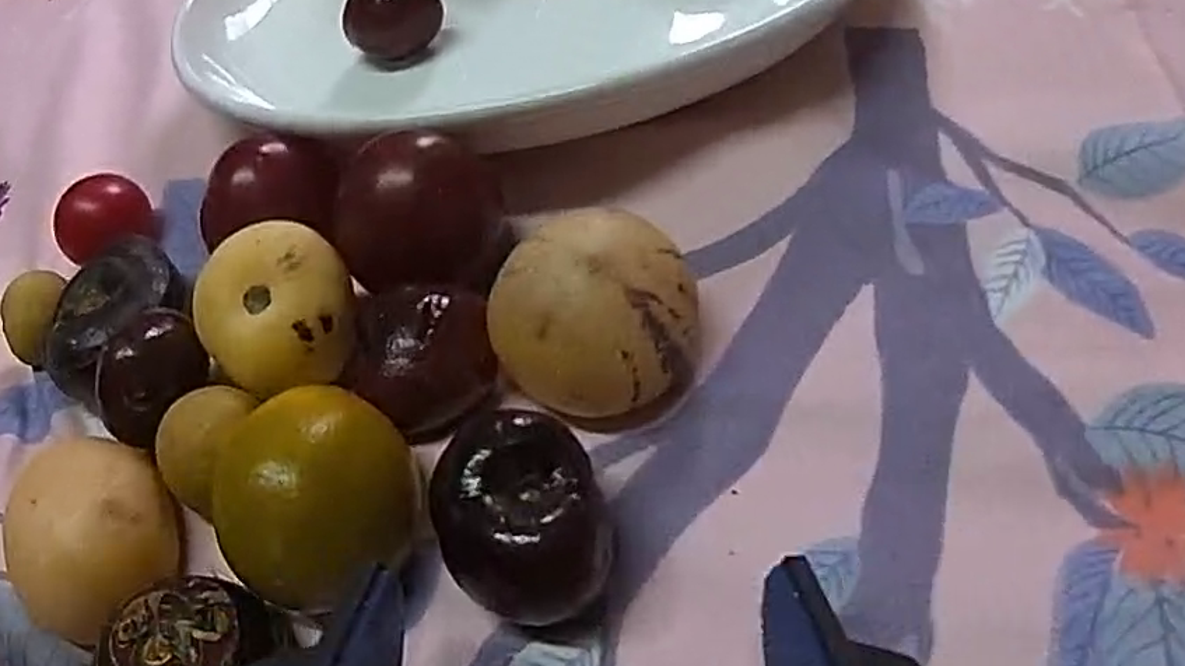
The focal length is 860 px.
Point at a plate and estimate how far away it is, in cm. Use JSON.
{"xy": [607, 31], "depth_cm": 25.5}
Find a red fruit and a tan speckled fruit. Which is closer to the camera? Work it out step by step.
Red fruit: pixel (102, 207), depth ≈ 22.6 cm
Tan speckled fruit: pixel (592, 309), depth ≈ 15.6 cm
Comparison: 15.6 < 22.6
Closer: tan speckled fruit
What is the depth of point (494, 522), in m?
0.136
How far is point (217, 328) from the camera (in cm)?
17.3
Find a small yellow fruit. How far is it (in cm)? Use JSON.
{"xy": [273, 297], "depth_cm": 17.2}
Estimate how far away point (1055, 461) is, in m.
0.145
